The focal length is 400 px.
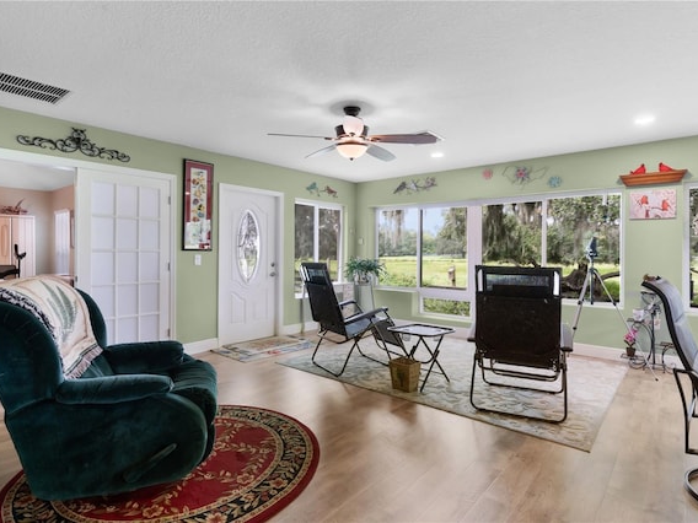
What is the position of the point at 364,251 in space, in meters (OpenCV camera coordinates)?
(0.28, -0.18, 7.07)

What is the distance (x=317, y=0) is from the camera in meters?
2.00

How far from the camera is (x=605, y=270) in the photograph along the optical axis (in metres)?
4.77

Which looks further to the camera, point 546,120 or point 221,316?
point 221,316

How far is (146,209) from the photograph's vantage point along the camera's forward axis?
4504 millimetres

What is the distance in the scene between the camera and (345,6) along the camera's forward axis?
2.05m

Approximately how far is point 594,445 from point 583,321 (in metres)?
2.73

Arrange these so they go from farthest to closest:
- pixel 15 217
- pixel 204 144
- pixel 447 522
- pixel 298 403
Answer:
pixel 15 217
pixel 204 144
pixel 298 403
pixel 447 522

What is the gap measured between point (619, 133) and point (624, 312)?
2.04 m

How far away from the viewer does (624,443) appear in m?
2.52

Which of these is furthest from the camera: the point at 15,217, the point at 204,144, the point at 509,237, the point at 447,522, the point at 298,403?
the point at 15,217

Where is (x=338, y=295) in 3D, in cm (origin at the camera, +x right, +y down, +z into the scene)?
(-16, 54, 647)

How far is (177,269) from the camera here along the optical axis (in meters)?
4.75

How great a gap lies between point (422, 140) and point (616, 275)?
317 cm

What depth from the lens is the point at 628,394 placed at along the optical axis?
3429 millimetres

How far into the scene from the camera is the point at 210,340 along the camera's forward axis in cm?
509

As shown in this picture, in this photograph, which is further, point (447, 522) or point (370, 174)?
point (370, 174)

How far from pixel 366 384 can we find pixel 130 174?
3309mm

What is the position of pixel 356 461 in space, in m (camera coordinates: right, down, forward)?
(0.05, 1.16, 2.35)

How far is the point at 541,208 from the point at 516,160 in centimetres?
71

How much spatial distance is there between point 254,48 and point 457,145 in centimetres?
280

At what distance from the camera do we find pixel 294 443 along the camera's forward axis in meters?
2.55

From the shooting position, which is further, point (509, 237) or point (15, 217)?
point (15, 217)
